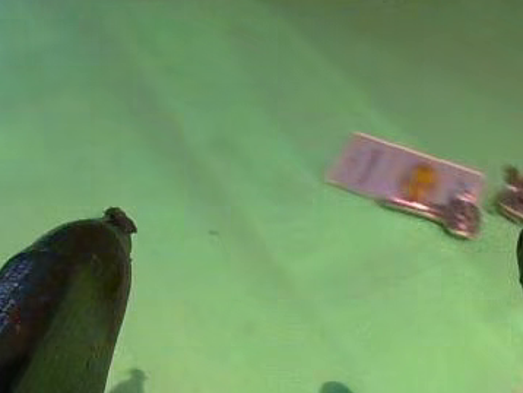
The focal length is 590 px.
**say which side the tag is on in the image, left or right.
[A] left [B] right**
B

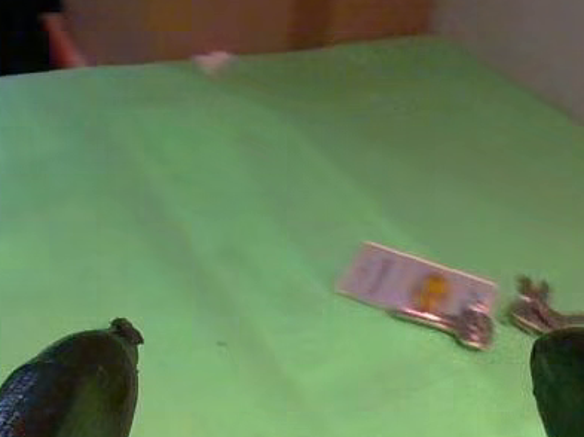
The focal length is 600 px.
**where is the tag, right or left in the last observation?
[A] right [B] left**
A

